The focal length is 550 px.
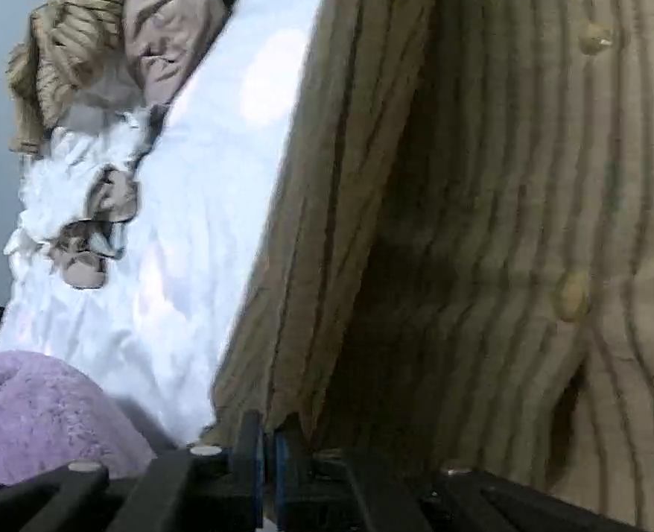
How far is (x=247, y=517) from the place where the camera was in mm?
87

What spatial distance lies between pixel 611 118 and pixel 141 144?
1.348 ft

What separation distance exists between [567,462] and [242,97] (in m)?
0.313

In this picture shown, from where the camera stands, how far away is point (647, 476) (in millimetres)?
124

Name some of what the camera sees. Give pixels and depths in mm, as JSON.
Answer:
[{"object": "white bed sheet", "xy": [193, 254], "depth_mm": 355}]

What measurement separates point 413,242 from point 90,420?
0.192 m

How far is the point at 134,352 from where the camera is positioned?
0.376m

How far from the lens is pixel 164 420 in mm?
320

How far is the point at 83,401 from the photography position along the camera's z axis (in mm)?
279

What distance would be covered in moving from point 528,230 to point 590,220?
0.022m

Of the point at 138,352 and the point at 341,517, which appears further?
the point at 138,352

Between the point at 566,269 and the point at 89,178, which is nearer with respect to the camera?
the point at 566,269

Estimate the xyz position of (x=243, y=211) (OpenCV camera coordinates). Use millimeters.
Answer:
(-49, -33, 325)

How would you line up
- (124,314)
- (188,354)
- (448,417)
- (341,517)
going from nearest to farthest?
(341,517)
(448,417)
(188,354)
(124,314)

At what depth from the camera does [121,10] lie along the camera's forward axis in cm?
46.9

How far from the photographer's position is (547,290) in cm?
16.4

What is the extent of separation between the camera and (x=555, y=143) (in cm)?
17.7

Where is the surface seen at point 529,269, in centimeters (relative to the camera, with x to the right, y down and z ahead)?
(6.5, 0.1, 17.0)
